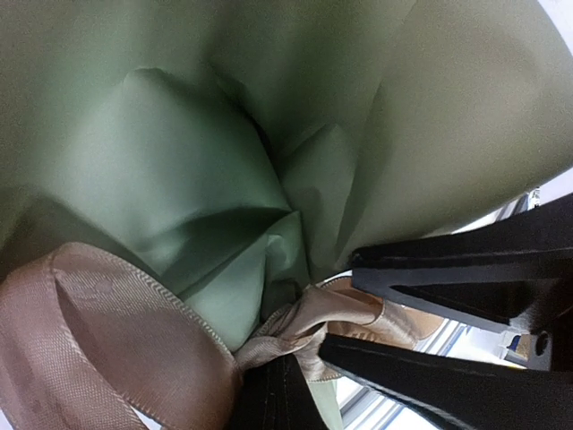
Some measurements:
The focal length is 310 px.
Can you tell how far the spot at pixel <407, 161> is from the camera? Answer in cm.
7.8 cm
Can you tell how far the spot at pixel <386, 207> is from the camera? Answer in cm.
8.3 cm
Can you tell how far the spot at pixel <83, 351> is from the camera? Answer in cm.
4.8 cm
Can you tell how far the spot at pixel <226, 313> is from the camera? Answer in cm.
7.4 cm
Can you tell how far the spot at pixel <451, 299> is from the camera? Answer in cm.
8.4 cm
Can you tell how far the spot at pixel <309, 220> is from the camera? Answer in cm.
9.7 cm
